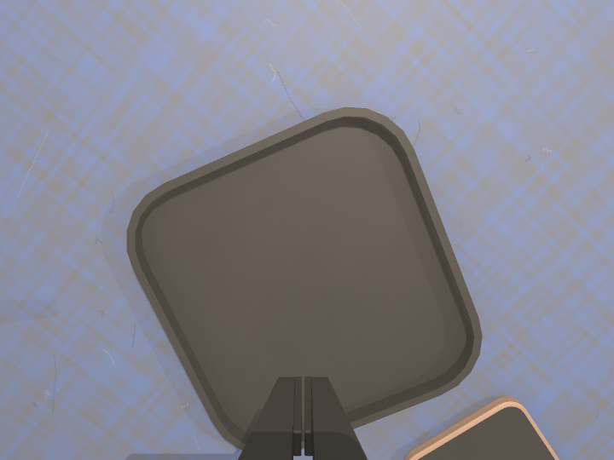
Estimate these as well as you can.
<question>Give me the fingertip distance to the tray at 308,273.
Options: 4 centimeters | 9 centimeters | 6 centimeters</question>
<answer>9 centimeters</answer>
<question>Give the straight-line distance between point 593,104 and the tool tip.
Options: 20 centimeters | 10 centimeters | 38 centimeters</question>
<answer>20 centimeters</answer>
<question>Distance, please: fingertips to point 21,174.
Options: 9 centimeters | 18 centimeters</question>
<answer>18 centimeters</answer>
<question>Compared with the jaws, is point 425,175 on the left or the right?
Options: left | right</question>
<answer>right</answer>
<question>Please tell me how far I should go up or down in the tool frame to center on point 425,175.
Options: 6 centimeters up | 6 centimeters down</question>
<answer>6 centimeters up</answer>
